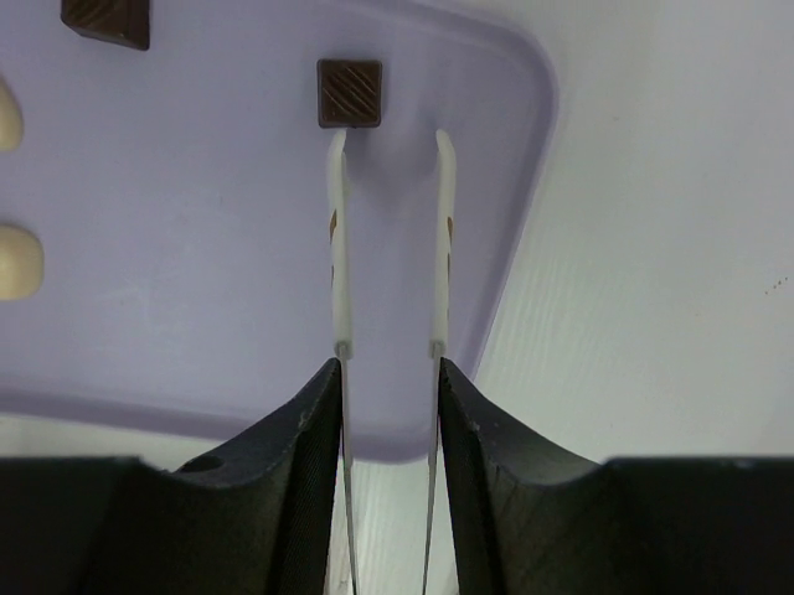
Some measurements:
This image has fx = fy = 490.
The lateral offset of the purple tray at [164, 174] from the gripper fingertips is 9.9 cm left.
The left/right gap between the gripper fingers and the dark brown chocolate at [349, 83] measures 1.5 cm left.
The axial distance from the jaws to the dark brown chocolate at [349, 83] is 10.9 cm.
